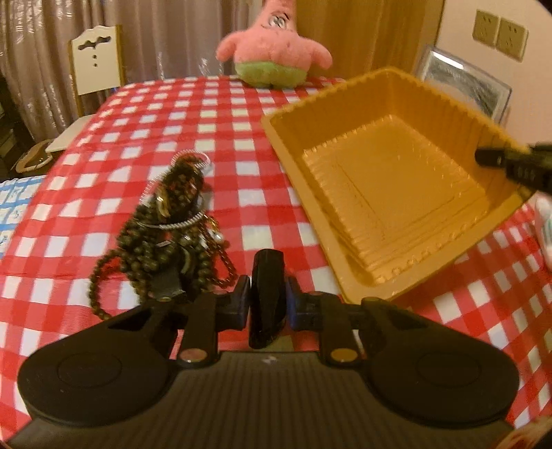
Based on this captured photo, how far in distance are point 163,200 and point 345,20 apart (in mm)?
605

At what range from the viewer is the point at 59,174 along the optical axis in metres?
0.279

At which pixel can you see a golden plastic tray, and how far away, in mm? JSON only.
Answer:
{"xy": [390, 193], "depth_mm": 252}

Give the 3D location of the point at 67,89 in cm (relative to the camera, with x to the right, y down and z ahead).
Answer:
(-129.0, -82.4, 109.8)

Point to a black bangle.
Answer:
[267,293]

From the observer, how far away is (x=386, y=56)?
0.547 meters

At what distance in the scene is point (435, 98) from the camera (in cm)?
22.8

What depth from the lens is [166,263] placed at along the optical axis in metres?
0.172

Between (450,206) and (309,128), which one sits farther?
(309,128)

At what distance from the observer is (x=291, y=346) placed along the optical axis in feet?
0.557

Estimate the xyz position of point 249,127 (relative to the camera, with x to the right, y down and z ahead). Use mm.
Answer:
(-30, -140, 380)

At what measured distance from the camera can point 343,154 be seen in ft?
1.029

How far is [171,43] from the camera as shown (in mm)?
1114

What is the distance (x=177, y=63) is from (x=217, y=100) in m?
1.096

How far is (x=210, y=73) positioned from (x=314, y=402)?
1.555 metres

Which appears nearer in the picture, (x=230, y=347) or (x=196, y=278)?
(x=230, y=347)

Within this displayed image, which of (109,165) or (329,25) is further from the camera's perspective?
(329,25)

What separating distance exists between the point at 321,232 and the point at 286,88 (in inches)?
17.45

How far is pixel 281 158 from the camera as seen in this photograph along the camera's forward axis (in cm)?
24.8
